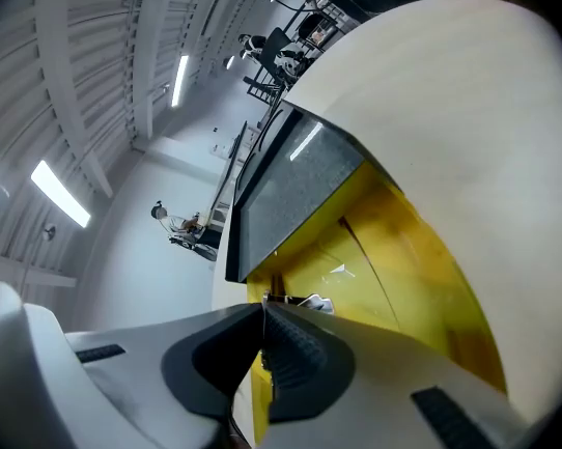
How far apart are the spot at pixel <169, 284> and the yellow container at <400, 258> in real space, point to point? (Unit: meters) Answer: Straight line: 3.204 m.
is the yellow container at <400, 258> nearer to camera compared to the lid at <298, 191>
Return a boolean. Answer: True
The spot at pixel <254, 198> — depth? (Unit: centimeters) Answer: It's roughly 24.1 cm from the lens.
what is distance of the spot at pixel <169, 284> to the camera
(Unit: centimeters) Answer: That's 230.0 cm.
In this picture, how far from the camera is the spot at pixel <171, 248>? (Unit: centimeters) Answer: 250.8 cm, roughly.
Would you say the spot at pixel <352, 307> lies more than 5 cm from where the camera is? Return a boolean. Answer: True
